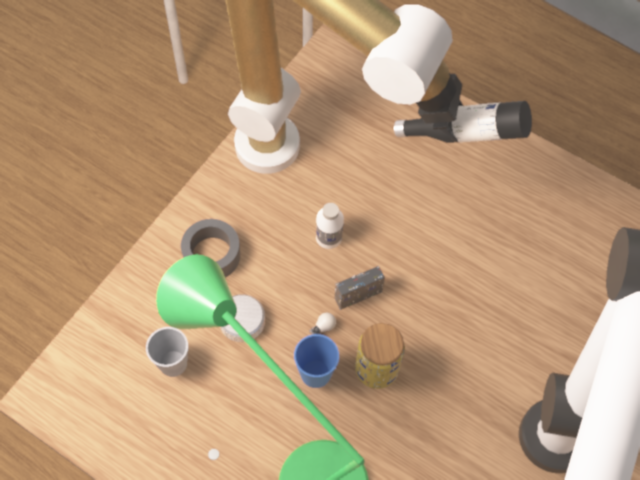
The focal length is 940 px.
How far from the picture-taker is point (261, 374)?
5.606ft

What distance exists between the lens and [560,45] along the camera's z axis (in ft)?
9.647

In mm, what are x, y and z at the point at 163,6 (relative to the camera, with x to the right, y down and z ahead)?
(-498, -743, 2981)

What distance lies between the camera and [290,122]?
1.919 m

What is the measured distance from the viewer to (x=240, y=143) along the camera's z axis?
74.55 inches

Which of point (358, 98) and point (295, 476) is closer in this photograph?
point (295, 476)

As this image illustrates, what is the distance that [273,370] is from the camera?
1289 millimetres

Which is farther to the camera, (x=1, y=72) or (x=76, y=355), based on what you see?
(x=1, y=72)

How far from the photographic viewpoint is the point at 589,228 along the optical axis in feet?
6.102

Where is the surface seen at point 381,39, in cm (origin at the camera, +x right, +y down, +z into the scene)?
(9.0, -29.4, 137.5)

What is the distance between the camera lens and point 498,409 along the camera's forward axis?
1.687 metres

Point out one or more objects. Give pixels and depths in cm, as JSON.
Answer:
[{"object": "box", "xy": [359, 287], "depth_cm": 171.4}, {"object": "bottle", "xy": [476, 123], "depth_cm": 152.1}]

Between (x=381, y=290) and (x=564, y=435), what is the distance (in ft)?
1.473

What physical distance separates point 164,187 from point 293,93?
0.990 m

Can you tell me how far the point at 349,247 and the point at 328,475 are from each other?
0.450 metres

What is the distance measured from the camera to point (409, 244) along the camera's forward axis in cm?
183.6

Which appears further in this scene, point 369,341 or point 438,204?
point 438,204

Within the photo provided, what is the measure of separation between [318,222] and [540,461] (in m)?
0.584
